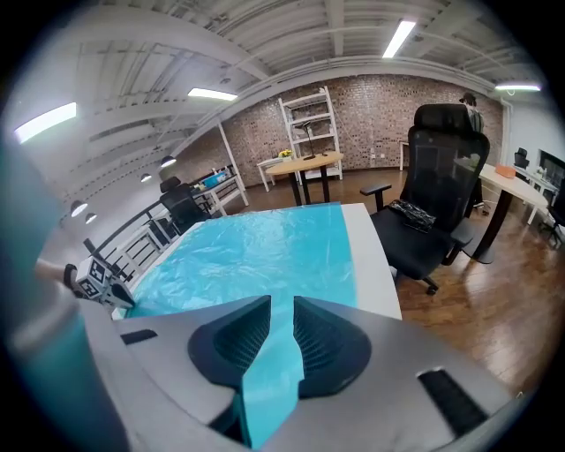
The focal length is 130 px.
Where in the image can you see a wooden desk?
(305, 163)

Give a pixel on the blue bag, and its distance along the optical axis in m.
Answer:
(257, 252), 0.335 m

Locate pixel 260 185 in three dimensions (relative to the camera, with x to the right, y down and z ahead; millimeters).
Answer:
(-748, -1384, 4126)

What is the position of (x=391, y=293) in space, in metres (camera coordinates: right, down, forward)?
(0.165, 0.099, 0.160)

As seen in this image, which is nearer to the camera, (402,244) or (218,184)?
(402,244)

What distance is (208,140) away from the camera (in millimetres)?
3677

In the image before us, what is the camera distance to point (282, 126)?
297.7 centimetres

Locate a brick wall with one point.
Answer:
[380, 116]

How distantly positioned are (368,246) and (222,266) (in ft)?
1.151

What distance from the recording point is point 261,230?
41.1cm

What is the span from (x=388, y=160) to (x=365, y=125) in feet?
3.368

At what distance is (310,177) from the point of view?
3.148 m

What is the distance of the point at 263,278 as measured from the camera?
261mm

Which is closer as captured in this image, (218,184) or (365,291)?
(365,291)

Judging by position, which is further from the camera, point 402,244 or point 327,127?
point 327,127

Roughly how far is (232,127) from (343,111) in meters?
3.096

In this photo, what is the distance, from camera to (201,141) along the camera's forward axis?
3748mm

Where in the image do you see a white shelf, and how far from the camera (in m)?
[317,117], 2.206 m

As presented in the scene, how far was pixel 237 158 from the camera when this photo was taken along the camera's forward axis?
3890mm

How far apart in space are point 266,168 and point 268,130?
1.065m

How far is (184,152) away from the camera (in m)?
4.176
